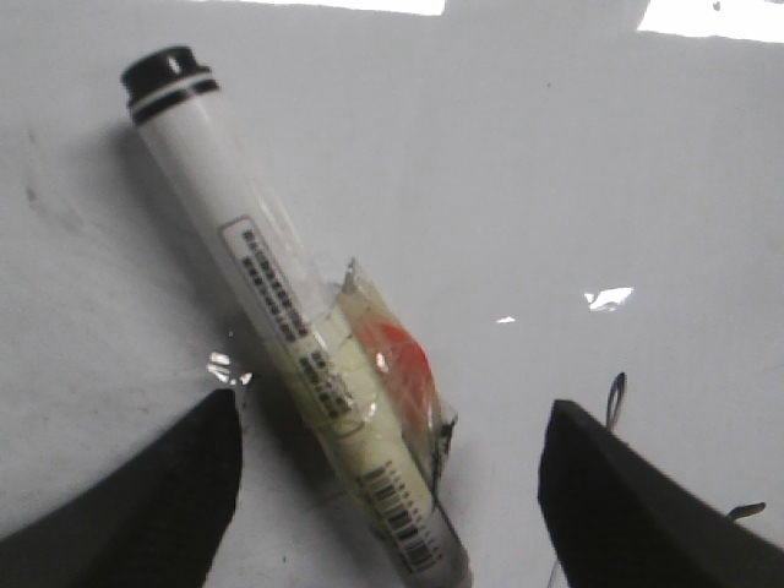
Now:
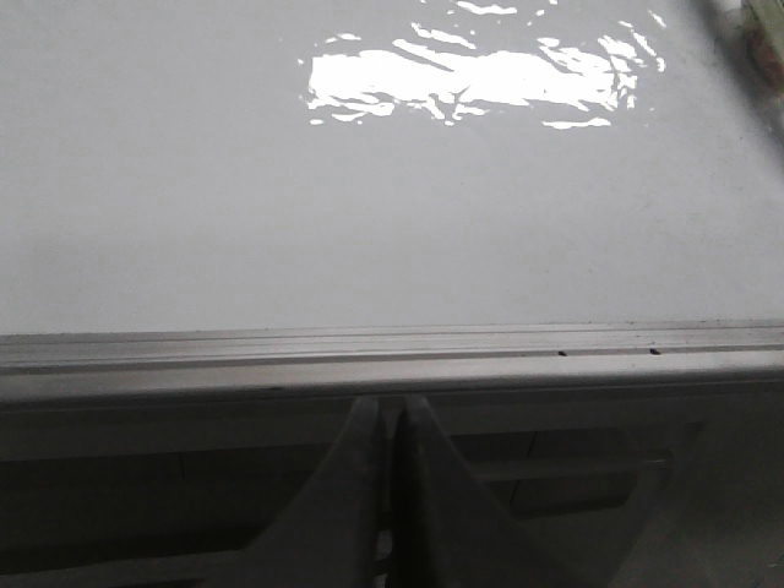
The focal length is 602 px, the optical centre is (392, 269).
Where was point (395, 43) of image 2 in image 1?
out of view
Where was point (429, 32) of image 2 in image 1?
out of view
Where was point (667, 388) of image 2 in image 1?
out of view
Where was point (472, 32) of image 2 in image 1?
out of view
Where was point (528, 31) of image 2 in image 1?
out of view
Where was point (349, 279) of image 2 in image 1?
out of view
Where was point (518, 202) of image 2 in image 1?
out of view
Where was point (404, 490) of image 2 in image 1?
on the gripper
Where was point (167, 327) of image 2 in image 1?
out of view
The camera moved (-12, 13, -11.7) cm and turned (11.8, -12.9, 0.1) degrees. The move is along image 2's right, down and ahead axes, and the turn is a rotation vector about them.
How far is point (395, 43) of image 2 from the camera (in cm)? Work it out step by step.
Same point in image 1: out of view, so can't triangulate
Depth by eye ≈ 21.0 cm
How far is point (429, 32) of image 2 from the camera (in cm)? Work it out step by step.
Same point in image 1: out of view, so can't triangulate
Depth by eye ≈ 21.3 cm
